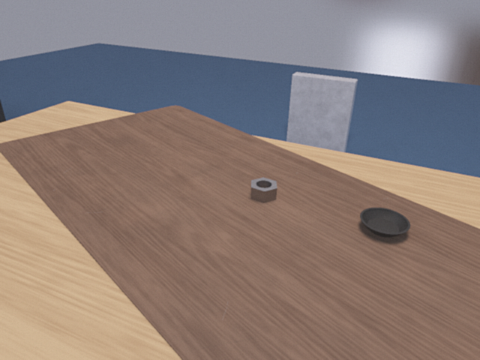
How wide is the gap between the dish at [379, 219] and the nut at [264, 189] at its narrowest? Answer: 103 mm.
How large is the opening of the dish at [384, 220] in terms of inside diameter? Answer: 49 mm.
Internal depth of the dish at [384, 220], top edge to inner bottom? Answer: 9 mm.
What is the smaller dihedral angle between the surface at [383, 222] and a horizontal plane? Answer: 2°.
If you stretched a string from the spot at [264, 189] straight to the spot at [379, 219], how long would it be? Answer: 139 mm.
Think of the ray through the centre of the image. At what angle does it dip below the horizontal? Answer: 28°.
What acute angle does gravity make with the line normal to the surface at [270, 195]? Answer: 90°.
